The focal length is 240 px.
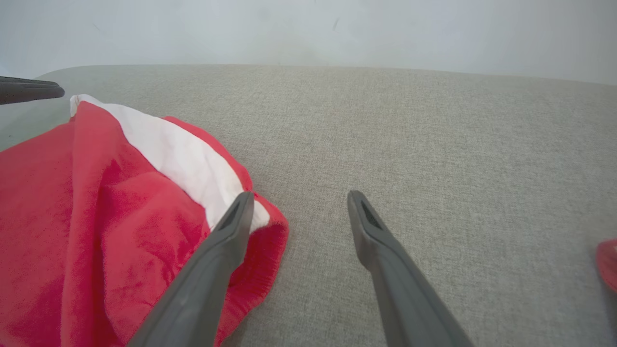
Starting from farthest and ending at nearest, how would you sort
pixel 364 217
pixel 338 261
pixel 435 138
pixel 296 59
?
pixel 296 59 → pixel 435 138 → pixel 338 261 → pixel 364 217

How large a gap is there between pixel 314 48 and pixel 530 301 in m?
0.37

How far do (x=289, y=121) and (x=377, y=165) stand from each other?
0.08 metres

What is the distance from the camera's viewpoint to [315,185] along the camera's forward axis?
145 millimetres

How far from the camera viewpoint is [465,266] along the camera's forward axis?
0.11 metres

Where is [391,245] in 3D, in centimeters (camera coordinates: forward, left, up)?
(7.3, -2.6, -2.3)

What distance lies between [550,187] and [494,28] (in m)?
0.24

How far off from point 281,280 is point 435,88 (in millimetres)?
195

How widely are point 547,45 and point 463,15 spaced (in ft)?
0.33

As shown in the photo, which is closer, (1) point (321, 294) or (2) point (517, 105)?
(1) point (321, 294)

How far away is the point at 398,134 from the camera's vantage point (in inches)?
6.63

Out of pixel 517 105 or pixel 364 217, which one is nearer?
pixel 364 217

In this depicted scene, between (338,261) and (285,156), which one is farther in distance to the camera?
(285,156)

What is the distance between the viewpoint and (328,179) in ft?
0.48

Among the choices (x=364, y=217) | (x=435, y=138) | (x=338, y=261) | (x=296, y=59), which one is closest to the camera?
(x=364, y=217)

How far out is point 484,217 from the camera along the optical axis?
12.8 centimetres

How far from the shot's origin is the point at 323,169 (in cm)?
15.2

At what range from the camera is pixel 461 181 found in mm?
141

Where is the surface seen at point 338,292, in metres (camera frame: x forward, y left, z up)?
(0.111, -0.015, -0.057)

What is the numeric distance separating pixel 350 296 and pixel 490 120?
0.529 feet

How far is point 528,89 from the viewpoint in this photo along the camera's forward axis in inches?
7.57

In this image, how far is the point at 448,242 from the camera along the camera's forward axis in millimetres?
121

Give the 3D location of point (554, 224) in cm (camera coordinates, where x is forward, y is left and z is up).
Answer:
(12.3, -13.5, -2.9)
